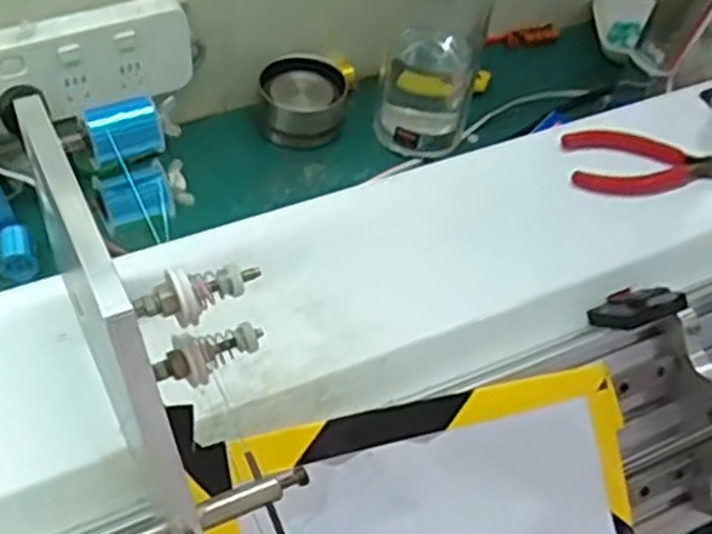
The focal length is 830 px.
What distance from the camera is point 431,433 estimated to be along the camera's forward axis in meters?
0.378

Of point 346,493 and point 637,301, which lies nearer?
point 346,493

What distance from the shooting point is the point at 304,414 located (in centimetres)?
40.3

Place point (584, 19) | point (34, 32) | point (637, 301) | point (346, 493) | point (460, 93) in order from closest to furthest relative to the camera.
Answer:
point (346, 493)
point (637, 301)
point (34, 32)
point (460, 93)
point (584, 19)

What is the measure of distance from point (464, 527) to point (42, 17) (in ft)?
1.449

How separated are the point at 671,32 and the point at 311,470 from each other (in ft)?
1.643

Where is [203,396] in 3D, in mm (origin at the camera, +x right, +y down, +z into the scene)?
(-73, 61, 384)

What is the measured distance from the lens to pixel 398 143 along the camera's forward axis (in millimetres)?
711

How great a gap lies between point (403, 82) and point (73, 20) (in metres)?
0.264

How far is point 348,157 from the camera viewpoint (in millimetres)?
706

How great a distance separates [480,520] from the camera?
0.384 m

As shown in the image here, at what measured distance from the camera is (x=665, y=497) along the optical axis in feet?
1.614

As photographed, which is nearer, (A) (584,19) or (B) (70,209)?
(B) (70,209)

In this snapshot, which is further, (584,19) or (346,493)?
(584,19)

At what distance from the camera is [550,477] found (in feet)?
1.289

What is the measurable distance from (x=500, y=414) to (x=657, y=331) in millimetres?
132

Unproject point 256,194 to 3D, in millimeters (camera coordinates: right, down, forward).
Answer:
(-81, -57, 660)

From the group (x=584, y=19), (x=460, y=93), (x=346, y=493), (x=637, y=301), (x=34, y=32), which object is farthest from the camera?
(x=584, y=19)

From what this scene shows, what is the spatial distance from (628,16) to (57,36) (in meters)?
0.560

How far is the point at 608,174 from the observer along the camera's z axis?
524 millimetres

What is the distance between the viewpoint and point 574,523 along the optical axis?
39.6cm

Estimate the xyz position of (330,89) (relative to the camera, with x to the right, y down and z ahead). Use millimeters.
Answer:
(-23, -151, 714)
